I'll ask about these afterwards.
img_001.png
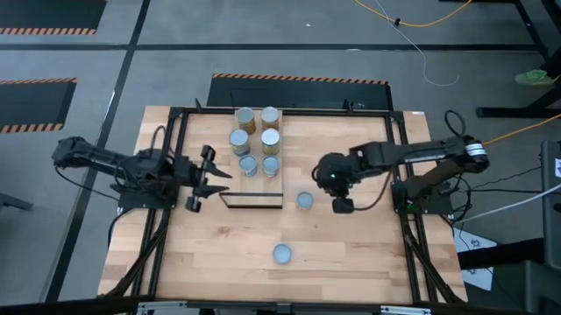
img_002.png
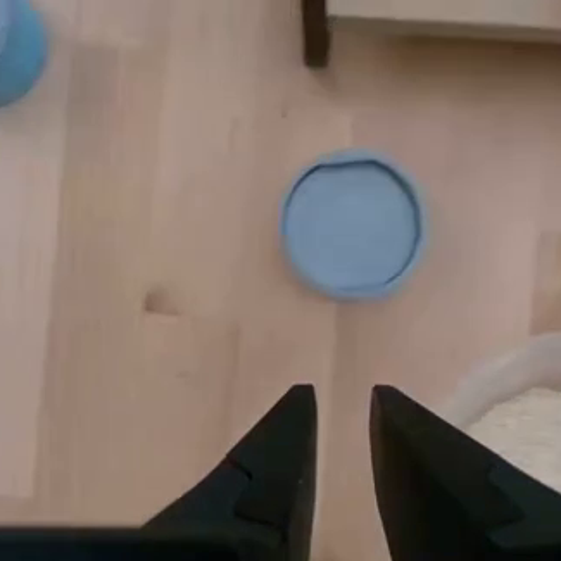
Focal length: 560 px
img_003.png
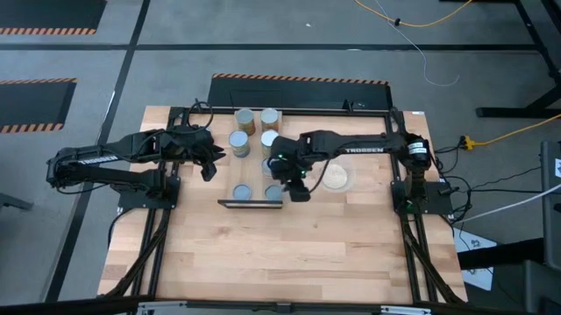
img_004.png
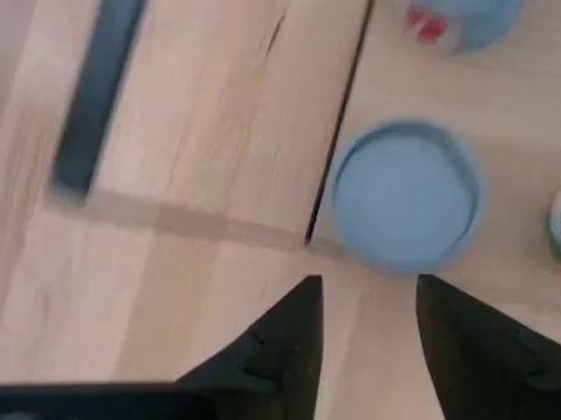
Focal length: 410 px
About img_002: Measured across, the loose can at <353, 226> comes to six centimetres.
